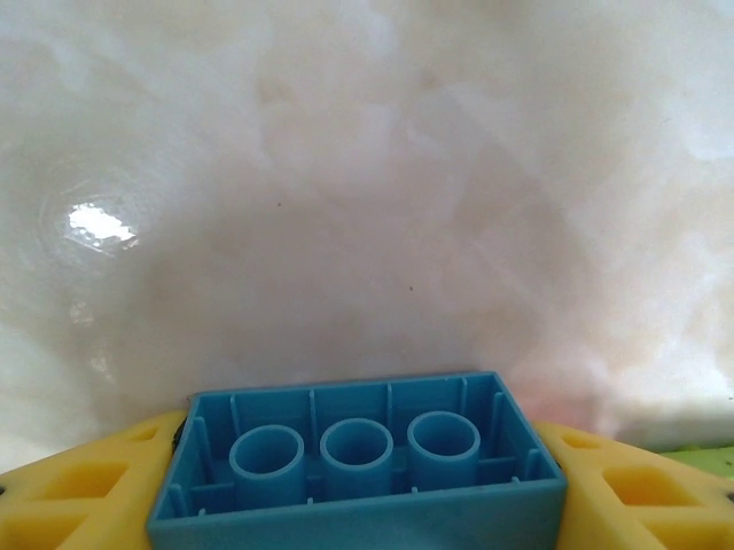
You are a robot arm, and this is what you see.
Q1. Of the spot at pixel (690, 437) and the spot at pixel (629, 204), which has the smaller depth?
A1. the spot at pixel (629, 204)

Q2. Would you say the spot at pixel (418, 307) lies more than 40 mm from where the camera is? (Y/N)
A2. Y

Q3. depth from camera for the spot at pixel (702, 122)
A3. 85 mm

Q4. how far is it the spot at pixel (104, 180) to the spot at pixel (418, 307)
A4. 60 mm

Q5. Give the depth of the spot at pixel (514, 100) relative to the camera.
A5. 78 mm

Q6. What depth would a depth sensor at the camera report for the spot at pixel (55, 432)?
A6. 89 mm

Q7. Quick sanity check: the spot at pixel (104, 180) more than 50 mm out from the camera? (Y/N)
A7. Y

